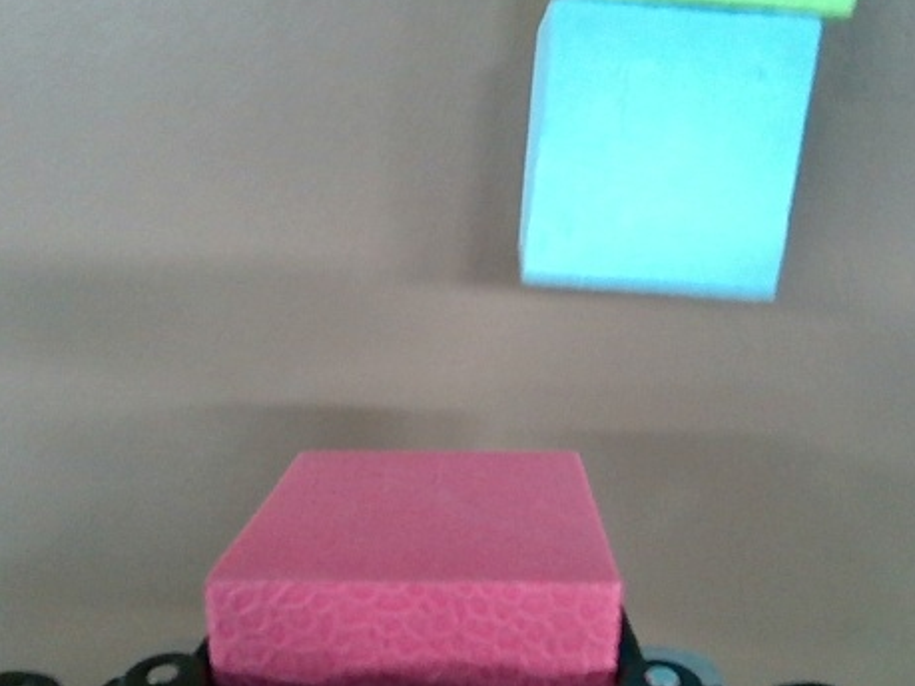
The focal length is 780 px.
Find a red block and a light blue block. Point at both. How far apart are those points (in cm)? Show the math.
Red block: pixel (411, 609), depth ≈ 11.4 cm
Light blue block: pixel (668, 110), depth ≈ 16.2 cm
Gap across the image ≈ 10.1 cm
Depth gap = 16.2 - 11.4 = 4.8 cm
Distance = √(gap across the image² + depth gap²) = √(10.1² + 4.8²) = 11.2 cm
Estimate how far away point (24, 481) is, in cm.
25.1
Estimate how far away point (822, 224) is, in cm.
22.4
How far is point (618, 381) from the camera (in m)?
0.24
